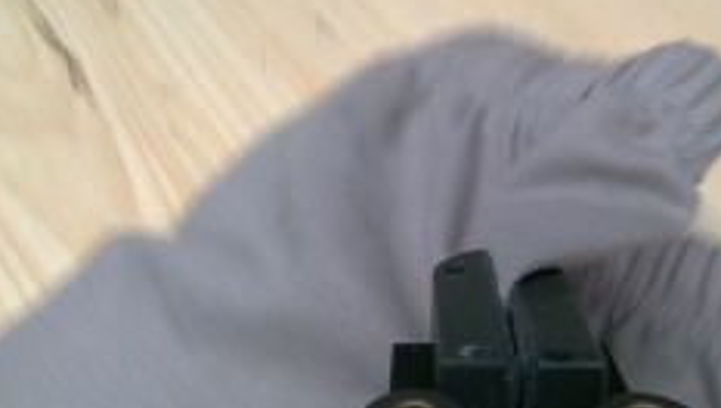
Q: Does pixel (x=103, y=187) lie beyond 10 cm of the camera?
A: Yep
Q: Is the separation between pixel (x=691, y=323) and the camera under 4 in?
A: Nope
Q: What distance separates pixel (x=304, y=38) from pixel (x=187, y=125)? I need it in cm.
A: 5.3 cm
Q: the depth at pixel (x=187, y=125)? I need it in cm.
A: 22.8 cm
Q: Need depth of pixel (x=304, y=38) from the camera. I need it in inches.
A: 9.7 in
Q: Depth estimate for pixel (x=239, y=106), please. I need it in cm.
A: 23.1 cm
